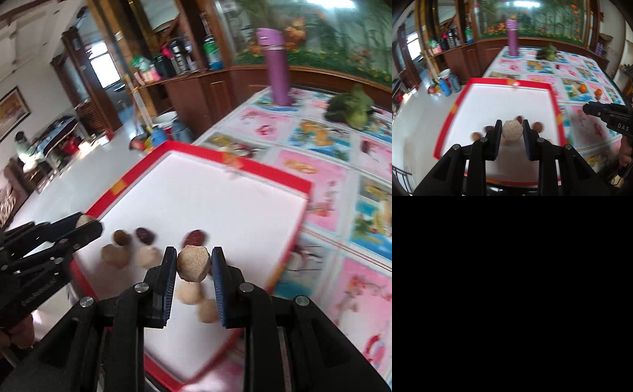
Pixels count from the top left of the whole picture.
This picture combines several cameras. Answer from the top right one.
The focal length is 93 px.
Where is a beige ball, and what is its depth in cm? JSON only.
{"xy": [512, 130], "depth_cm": 11.0}
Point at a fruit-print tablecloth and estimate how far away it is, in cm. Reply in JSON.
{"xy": [580, 120], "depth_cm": 20.2}
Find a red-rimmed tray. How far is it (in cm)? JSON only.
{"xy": [555, 102], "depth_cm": 22.5}
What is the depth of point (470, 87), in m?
0.28
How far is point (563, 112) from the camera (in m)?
0.23
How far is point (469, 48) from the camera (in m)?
1.15
